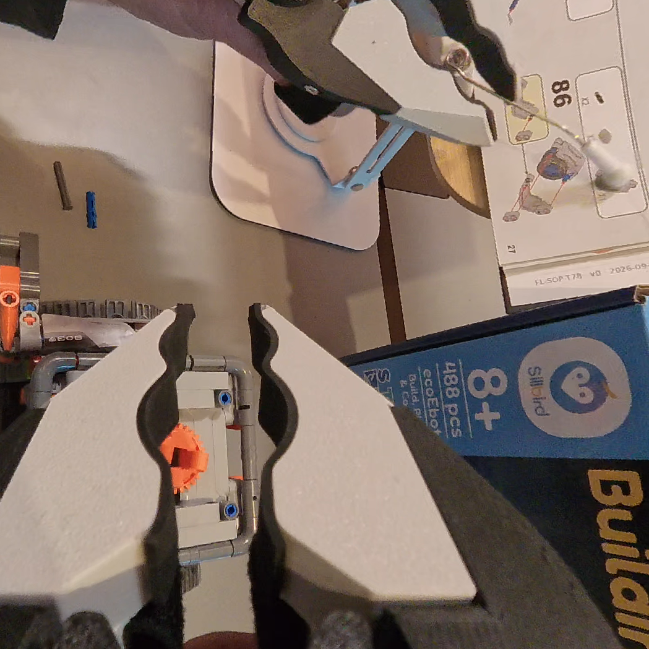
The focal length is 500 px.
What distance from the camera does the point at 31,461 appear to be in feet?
0.234

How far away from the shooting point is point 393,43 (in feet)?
0.680

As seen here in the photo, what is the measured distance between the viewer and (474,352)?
0.904 ft

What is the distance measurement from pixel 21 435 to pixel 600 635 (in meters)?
0.087

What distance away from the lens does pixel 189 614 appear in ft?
0.955

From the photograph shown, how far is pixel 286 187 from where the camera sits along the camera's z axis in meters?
0.415

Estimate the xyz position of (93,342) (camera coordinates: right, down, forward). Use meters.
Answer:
(-0.097, 0.008, 0.189)

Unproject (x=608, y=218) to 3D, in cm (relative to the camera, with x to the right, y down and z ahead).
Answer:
(12.1, -4.5, 26.3)

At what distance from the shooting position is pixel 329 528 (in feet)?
0.234

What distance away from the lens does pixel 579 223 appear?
0.264 metres

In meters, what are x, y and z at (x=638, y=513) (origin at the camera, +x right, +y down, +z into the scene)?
(0.115, 0.075, 0.218)

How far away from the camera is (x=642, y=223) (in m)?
0.261

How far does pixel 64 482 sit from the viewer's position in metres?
0.069
